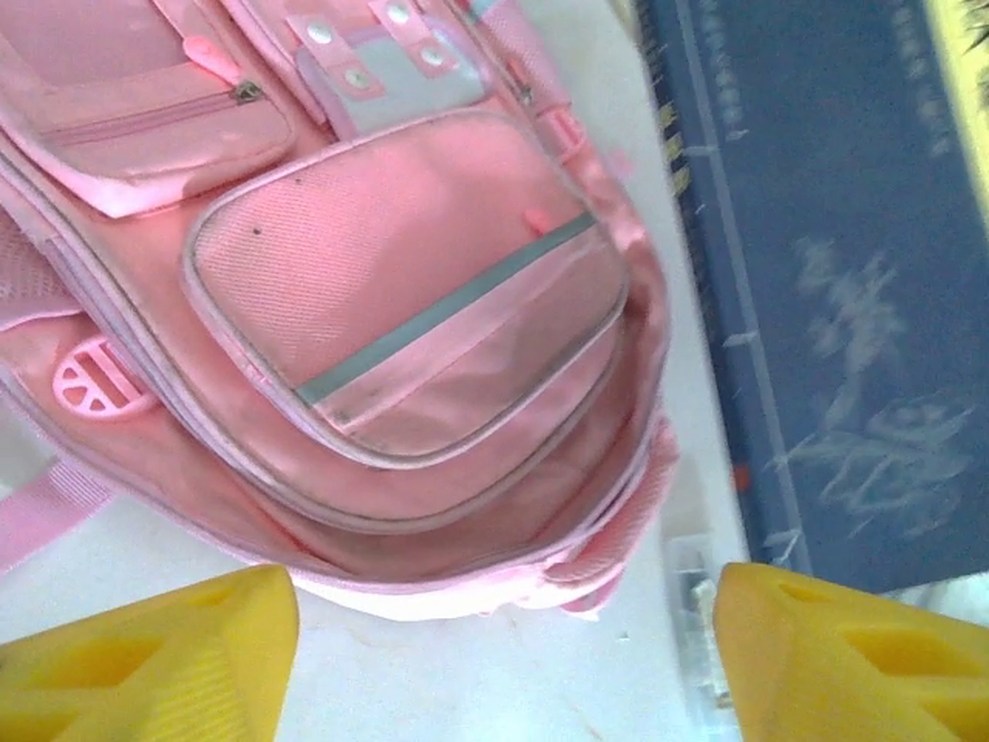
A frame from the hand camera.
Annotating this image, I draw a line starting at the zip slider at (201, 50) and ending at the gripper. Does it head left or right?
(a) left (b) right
b
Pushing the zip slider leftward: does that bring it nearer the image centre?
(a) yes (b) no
b
